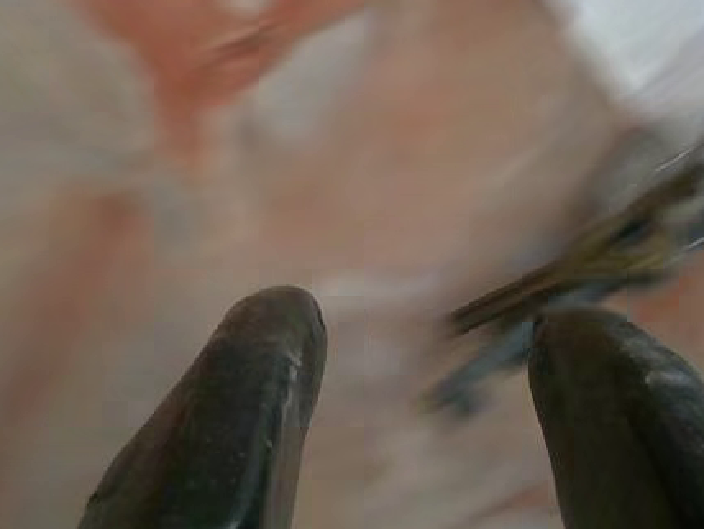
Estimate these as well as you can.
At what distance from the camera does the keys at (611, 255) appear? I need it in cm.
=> 15.5 cm
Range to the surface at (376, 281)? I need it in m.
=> 0.163 m
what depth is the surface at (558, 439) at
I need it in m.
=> 0.080 m
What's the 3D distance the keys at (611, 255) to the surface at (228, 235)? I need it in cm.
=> 9.3 cm
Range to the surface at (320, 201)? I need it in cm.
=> 15.9 cm
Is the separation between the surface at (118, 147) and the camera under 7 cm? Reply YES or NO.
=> NO
